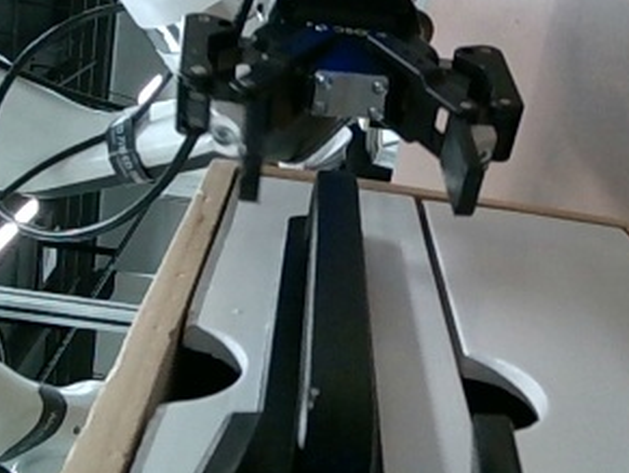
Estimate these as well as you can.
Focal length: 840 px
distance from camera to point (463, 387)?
about 237 mm
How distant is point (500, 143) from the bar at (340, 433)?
about 170 mm
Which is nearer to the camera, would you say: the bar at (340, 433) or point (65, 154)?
the bar at (340, 433)
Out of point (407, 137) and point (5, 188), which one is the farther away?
point (5, 188)
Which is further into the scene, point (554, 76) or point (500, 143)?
point (554, 76)
